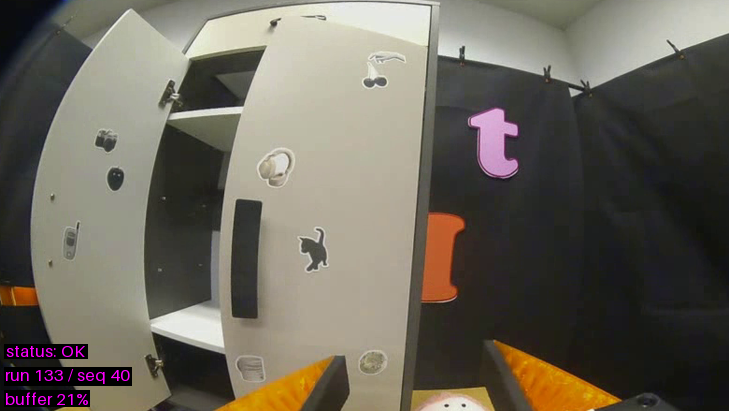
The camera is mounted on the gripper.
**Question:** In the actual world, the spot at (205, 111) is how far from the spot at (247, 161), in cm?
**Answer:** 27.2 centimetres

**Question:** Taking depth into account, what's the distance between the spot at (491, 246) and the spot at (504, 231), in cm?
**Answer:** 7.6 centimetres

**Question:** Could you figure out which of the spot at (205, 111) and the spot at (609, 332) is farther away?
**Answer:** the spot at (609, 332)

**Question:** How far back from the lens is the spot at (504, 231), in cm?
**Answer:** 92.2 centimetres

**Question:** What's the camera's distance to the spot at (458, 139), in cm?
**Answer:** 101.0 centimetres

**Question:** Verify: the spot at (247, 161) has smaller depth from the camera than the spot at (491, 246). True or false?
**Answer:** true

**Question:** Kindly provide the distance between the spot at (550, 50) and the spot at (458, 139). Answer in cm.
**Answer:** 140.6 centimetres

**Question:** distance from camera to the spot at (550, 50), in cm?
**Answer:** 149.9 centimetres

